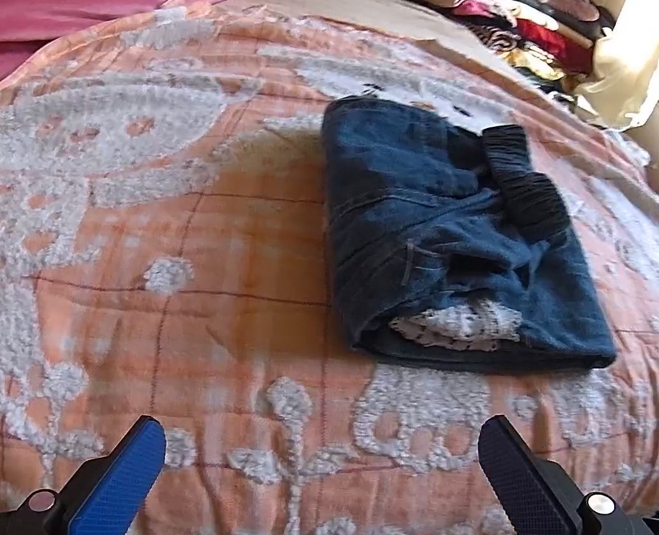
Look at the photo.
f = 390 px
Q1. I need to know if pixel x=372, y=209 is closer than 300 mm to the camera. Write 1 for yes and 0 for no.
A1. 1

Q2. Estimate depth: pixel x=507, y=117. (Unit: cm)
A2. I'd estimate 47.1 cm.

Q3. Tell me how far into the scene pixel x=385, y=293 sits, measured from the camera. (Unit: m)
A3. Somewhere near 0.154 m.

